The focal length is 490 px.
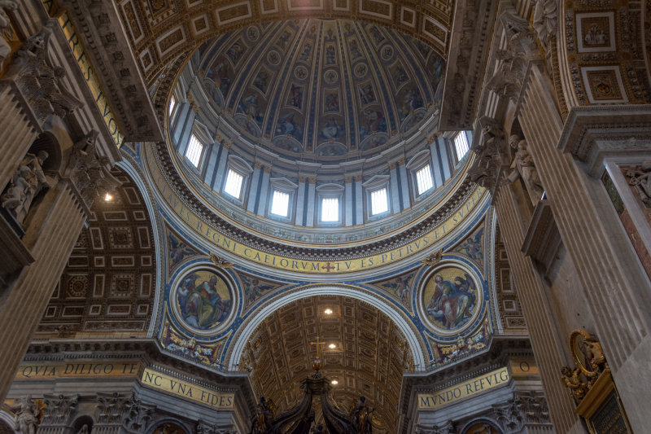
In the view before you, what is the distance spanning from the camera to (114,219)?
61.3 ft

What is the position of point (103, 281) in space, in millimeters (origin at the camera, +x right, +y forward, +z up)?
(-8778, 19469, -2545)

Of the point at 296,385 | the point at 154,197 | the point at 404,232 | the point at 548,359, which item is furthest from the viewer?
the point at 296,385

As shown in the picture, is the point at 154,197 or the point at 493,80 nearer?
the point at 493,80

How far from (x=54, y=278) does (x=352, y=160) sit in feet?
71.5

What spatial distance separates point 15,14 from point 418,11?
8200 mm

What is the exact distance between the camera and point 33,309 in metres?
8.43

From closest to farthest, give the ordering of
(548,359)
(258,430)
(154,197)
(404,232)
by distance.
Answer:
(548,359), (258,430), (154,197), (404,232)

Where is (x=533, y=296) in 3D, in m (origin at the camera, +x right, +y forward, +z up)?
(3.62, 8.57, -1.39)

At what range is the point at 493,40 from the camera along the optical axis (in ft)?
30.1

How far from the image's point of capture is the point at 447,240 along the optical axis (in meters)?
21.5

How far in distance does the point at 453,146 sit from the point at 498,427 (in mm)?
12833

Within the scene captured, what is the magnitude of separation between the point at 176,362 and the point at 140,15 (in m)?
12.9

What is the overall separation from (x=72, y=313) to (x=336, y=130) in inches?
708

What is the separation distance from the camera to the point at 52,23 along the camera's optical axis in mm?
8234

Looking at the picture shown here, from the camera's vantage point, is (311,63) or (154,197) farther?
(311,63)

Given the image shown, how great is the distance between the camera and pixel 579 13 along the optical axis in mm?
7434

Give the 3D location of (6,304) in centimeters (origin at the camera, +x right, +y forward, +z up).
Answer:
(-510, 788, -141)

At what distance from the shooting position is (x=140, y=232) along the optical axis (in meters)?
19.2

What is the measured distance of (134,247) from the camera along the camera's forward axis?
1936 cm

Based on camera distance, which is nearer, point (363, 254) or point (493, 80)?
point (493, 80)

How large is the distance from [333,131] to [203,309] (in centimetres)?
1426

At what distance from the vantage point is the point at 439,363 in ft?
65.9
